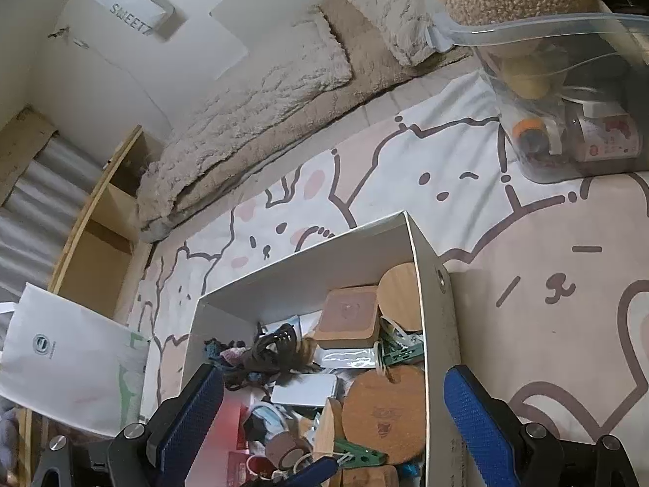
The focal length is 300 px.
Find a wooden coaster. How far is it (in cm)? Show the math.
Location: (399, 289)
Opposite edges: (394, 267), (402, 328)
Size in pixels = √((402 - 394)² + (328 - 267)²) = 62 px
True size ≈ 6.1 cm
Depth = focal length × true size / size in pixels = 300 × 6.1 / 62 = 29.5 cm
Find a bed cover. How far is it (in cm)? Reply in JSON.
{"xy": [590, 289], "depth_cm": 21.2}
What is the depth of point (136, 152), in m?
1.046
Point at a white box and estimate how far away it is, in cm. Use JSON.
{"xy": [295, 285], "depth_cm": 35.2}
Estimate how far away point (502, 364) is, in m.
0.243
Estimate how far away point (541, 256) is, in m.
0.257
